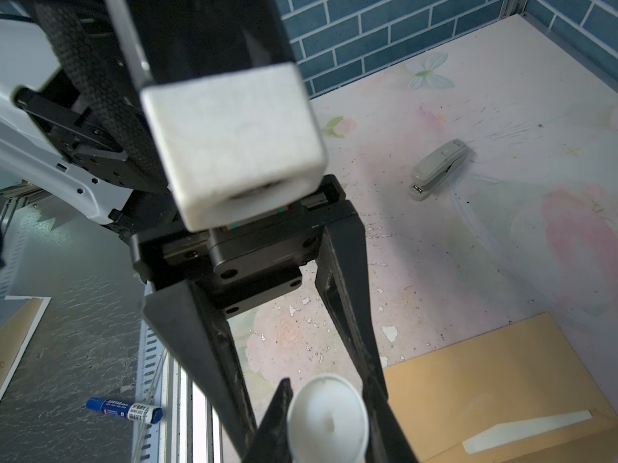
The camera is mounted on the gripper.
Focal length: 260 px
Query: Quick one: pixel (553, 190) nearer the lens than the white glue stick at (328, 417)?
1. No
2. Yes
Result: 1
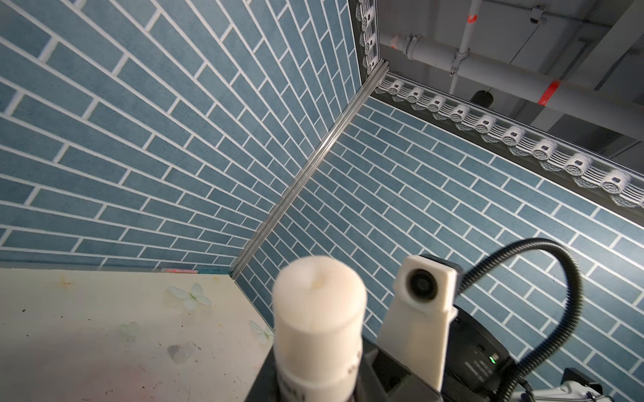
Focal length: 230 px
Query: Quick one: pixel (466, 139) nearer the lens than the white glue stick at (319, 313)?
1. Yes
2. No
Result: 2
